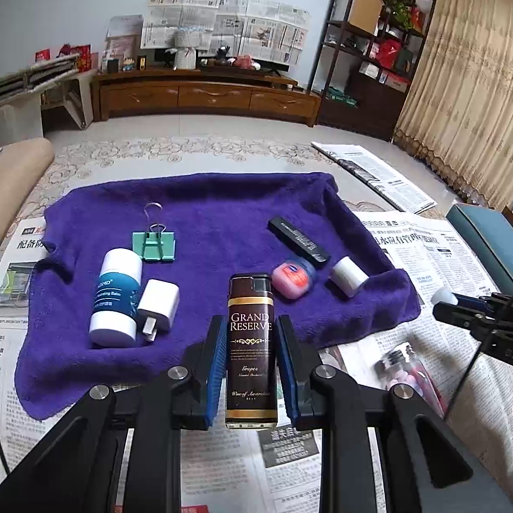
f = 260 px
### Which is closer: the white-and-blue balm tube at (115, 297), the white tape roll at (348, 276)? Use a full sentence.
Of the white-and-blue balm tube at (115, 297) and the white tape roll at (348, 276), the camera is closer to the white-and-blue balm tube.

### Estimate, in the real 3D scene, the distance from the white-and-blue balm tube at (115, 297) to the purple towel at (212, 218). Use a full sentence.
The Euclidean distance from the white-and-blue balm tube at (115, 297) to the purple towel at (212, 218) measures 15.6 cm.

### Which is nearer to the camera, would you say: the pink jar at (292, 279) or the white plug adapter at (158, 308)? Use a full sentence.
For the pink jar at (292, 279) versus the white plug adapter at (158, 308), closer to the camera is the white plug adapter.

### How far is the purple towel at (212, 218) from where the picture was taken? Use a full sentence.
Looking through the camera, the purple towel at (212, 218) is about 29.4 cm away.

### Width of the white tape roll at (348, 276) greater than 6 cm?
no

